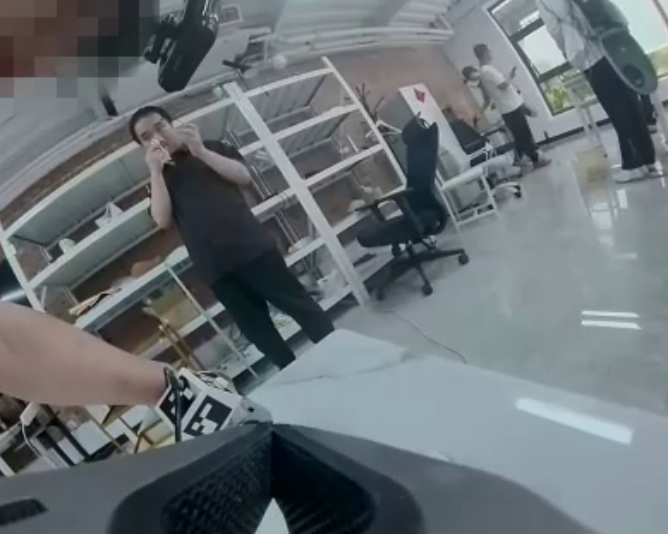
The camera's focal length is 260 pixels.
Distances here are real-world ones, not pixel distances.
Input: dist point (172, 175) to point (309, 261)?
Output: Best guess: 1.60 m.
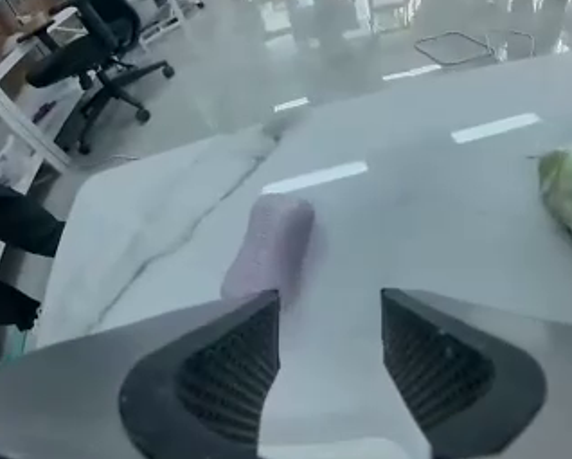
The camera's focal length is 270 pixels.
Input: dist point (337, 182) to point (189, 234)?
Output: Best guess: 0.14 m.
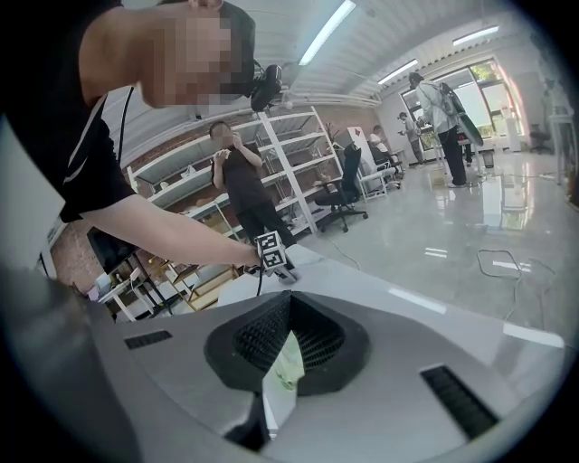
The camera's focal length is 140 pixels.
Input: dist point (266, 128) to point (281, 132)?
Output: Best guess: 0.81 m.
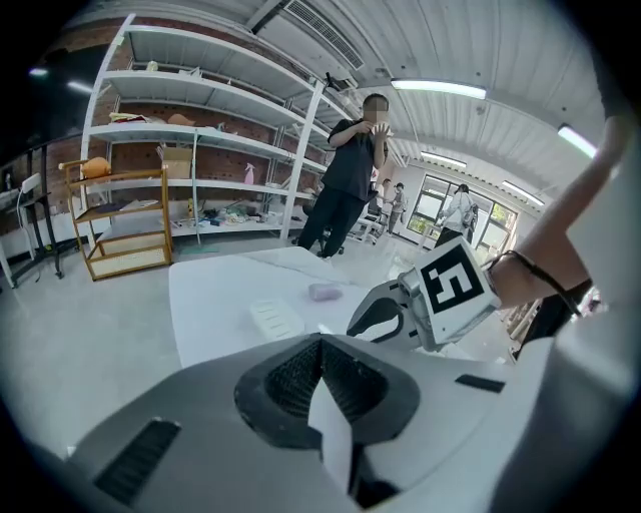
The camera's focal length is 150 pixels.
Input: dist point (434, 202) to point (419, 137)?
Output: Best guess: 2.43 m.
